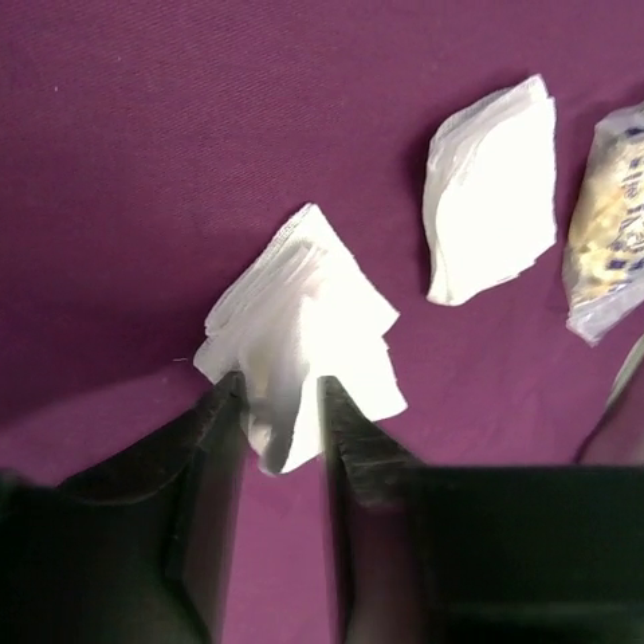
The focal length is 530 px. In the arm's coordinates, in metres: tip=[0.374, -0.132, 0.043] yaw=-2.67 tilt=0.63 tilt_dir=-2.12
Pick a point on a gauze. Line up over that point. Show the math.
Gauze: pixel (310, 303)
Spot straight below the gripper: (281, 386)
Error right in the image: about 0.011 m
Error up in the image: about 0.022 m
Image right, in the arm's axes = (cos(yaw), sin(yaw)) = (cos(-2.67), sin(-2.67)) = (-0.891, -0.454)
Image up, in the arm's axes = (-sin(yaw), cos(yaw)) = (0.454, -0.891)
Move = error right * image right + error up * image up = 0.011 * (-0.891, -0.454) + 0.022 * (0.454, -0.891) = (0.000, -0.025) m
Target = tip + move = (0.374, -0.132) + (0.000, -0.025) = (0.374, -0.157) m
Length of the move = sqrt(0.000^2 + (-0.025)^2) = 0.025 m
Lined up already (within 0.02 m)? 0.025 >= 0.02, so no
